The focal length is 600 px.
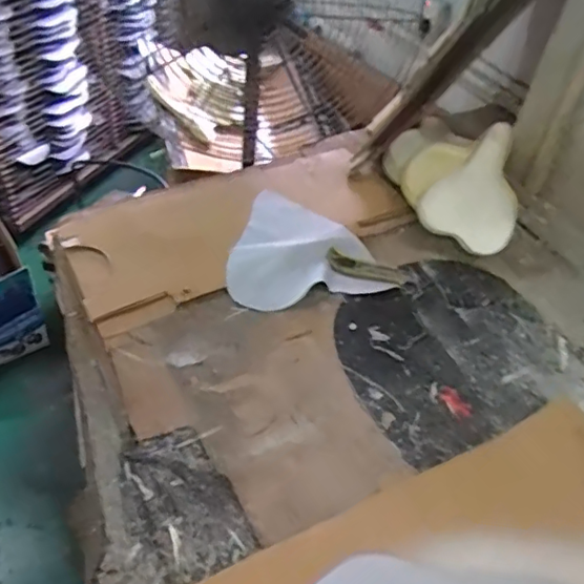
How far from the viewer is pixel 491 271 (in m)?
1.07

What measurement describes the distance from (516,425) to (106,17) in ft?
6.87

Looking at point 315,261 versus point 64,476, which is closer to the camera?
point 315,261

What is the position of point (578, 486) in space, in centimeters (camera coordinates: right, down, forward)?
(36.6, 24.9, 76.7)

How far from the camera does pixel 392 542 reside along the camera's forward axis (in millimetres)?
739

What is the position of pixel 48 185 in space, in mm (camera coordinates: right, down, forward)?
(-930, -408, 2293)

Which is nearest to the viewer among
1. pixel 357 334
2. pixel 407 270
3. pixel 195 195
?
pixel 357 334

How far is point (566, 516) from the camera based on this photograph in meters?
0.76

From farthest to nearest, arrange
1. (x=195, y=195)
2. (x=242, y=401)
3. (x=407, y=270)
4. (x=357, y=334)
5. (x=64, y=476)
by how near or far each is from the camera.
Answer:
1. (x=64, y=476)
2. (x=195, y=195)
3. (x=407, y=270)
4. (x=357, y=334)
5. (x=242, y=401)

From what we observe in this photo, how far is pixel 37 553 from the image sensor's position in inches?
54.92

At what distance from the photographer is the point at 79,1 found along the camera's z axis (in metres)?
2.05

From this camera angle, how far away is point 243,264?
1.01 meters

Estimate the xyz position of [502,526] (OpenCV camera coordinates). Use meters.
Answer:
(0.263, 0.293, 0.747)

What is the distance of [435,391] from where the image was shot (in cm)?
87.8

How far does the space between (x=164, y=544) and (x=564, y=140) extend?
0.91 metres

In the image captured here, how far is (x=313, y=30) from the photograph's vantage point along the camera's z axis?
219.5 cm

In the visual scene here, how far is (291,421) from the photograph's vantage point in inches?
32.43

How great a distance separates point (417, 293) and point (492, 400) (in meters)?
0.22

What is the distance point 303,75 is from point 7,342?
1.47 meters

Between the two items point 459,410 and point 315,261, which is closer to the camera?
point 459,410

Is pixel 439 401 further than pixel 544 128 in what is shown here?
No

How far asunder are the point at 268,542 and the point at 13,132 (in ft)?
6.03

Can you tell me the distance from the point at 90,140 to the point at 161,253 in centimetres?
164.4
